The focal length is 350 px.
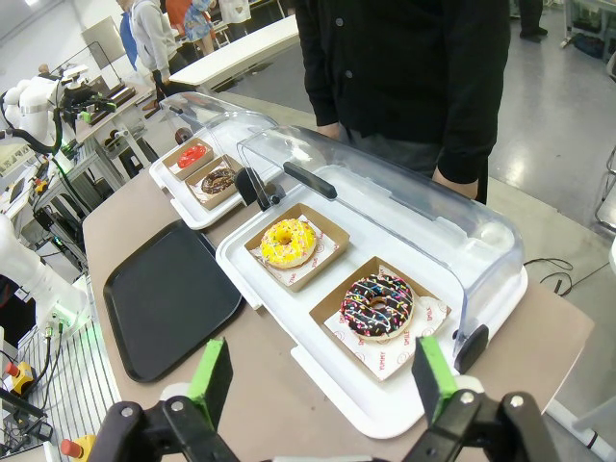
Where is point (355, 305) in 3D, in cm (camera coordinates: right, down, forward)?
(6.7, 8.1, 43.8)

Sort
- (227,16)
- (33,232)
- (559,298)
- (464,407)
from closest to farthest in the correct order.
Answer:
(464,407)
(559,298)
(33,232)
(227,16)

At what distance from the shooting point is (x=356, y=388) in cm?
39.6

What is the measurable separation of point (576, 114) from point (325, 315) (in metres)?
1.955

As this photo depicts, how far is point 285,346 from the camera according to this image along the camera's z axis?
1.614 ft

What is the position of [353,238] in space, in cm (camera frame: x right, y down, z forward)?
(8.1, -0.6, 55.3)

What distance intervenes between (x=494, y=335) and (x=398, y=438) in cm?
16.5

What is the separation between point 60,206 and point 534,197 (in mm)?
2766

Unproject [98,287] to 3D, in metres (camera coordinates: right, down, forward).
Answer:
(-0.499, 0.111, 0.757)

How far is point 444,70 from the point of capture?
1.528 ft

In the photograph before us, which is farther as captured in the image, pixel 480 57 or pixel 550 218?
pixel 550 218

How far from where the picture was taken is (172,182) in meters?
0.905

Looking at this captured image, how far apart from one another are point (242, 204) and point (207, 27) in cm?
299.3

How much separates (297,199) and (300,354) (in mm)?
299

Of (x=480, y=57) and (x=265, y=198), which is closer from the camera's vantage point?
(x=480, y=57)

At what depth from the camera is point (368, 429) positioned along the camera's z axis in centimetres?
35.0

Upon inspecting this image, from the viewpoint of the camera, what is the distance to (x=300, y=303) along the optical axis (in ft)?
1.679

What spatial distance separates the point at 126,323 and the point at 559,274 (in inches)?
52.00

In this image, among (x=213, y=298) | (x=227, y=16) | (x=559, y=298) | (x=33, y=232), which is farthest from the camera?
(x=227, y=16)

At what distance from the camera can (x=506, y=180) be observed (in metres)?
1.404

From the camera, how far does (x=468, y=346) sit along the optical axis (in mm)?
323

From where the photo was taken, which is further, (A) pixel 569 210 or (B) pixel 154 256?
(A) pixel 569 210

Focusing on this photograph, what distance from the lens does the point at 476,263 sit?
0.954ft
